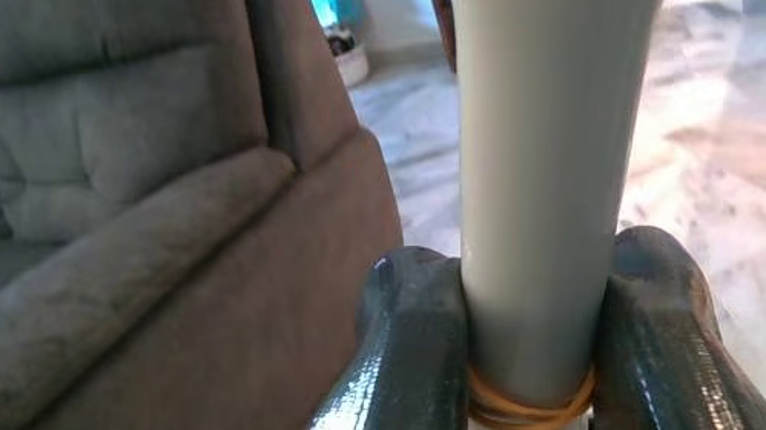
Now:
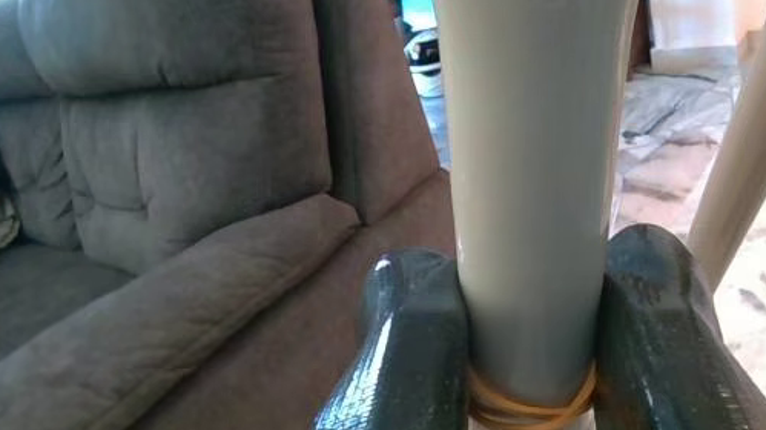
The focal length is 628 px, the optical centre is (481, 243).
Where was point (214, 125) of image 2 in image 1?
[161, 89]
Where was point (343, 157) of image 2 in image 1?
[277, 114]
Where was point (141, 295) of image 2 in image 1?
[113, 235]
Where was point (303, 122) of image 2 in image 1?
[241, 82]
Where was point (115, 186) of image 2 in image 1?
[55, 160]
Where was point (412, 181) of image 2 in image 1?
[337, 136]
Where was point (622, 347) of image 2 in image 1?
on the gripper
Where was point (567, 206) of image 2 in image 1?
moved
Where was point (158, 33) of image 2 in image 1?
[102, 9]
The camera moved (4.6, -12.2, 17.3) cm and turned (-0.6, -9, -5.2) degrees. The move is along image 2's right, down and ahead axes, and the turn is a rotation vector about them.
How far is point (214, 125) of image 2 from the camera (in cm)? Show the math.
Match in image 1: (161, 89)
Lens distortion: small
With the camera's turn undone = (161, 89) rotated by (0.6, 9, 5.2) degrees = (290, 69)
Shift in x = 290 - 214 = 76 px
Pixels from centre = 290 - 481 = -191 px
Depth = (focal length * move right - pixels from centre * move ahead) / shift = (628 * 4.6 - (-191) * 17.3) / 76 = (2888.8 - (-3304.3)) / 76 = 6193.1 / 76 = 81.5 cm
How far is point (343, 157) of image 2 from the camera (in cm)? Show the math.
Match in image 1: (277, 114)
Lens distortion: small
With the camera's turn undone = (277, 114) rotated by (0.6, 9, 5.2) degrees = (393, 99)
Shift in y = 99 - 157 = -58 px
Pixels from centre = 99 - 243 = -144 px
Depth = (focal length * move down - pixels from centre * move ahead) / shift = (628 * (-12.2) - (-144) * 17.3) / (-58) = (-7661.6 - (-2491.2)) / (-58) = -5170.4 / (-58) = 89.1 cm
